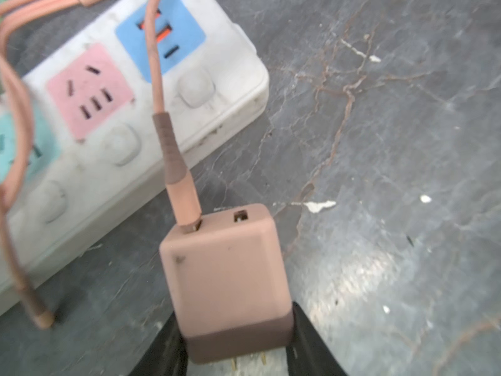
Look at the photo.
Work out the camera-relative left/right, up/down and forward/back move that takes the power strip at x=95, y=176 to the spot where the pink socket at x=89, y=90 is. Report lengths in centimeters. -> 0.6 centimeters left, then 3.9 centimeters up, then 0.4 centimeters forward
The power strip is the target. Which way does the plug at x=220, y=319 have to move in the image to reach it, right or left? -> Left
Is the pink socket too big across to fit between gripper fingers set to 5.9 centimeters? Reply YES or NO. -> NO
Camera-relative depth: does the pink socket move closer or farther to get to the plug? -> Closer
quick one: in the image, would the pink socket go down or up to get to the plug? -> Down
